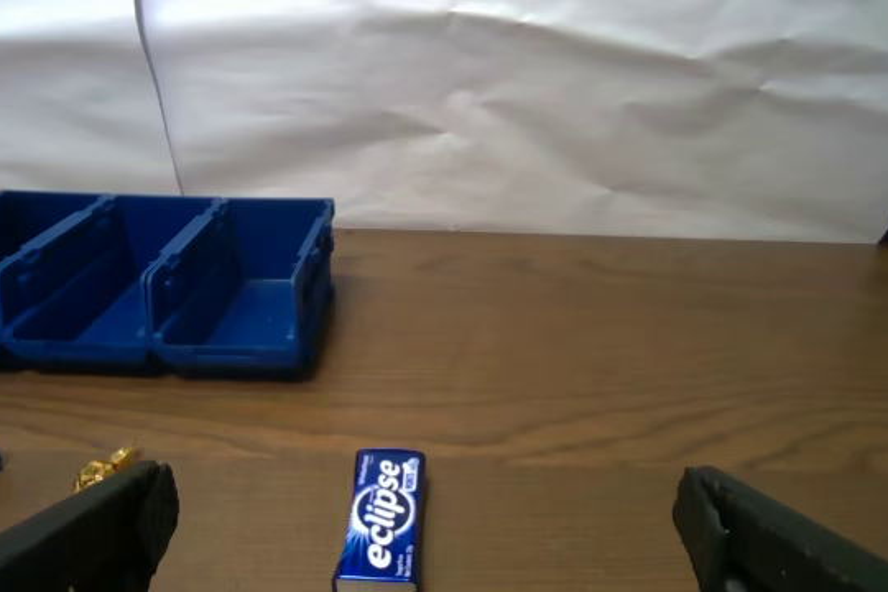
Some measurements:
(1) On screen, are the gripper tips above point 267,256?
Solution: No.
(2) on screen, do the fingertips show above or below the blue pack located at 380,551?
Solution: The fingertips appear above the blue pack located at 380,551 in the image.
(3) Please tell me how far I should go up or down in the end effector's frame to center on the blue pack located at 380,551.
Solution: You'd move 5.4 inches down.
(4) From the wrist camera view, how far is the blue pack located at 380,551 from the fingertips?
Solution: It's 6.4 inches.
